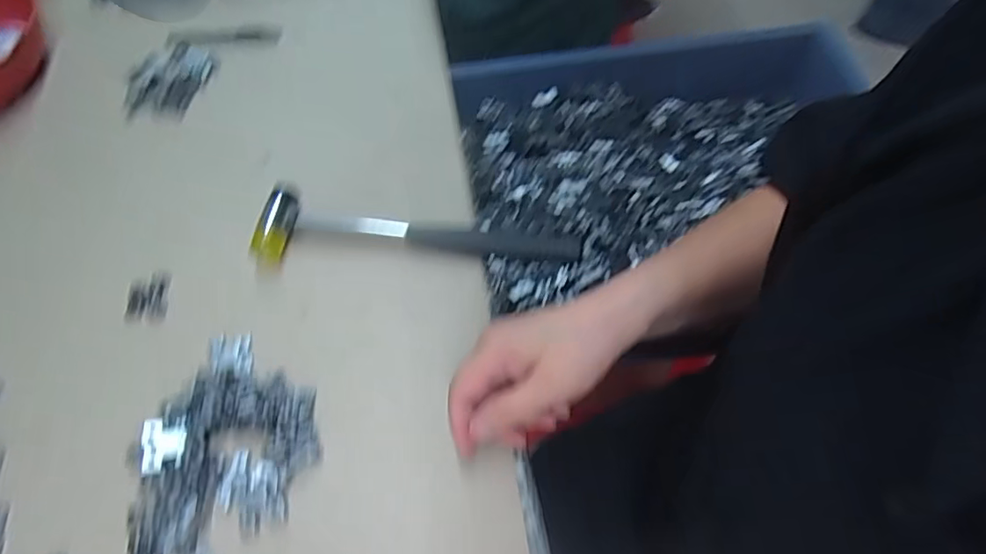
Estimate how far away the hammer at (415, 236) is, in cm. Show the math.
Edges: (250, 244), (579, 242)
Real size parallel to the image plane ≈ 25.3 cm
Size in the image = sqrt((579 - 250)^2 + (244 - 242)^2) = 329 px
Focal length ≈ 540 px
Depth = focal length * real size / size in the image = 540 * 25.3 / 329 = 41.5 cm
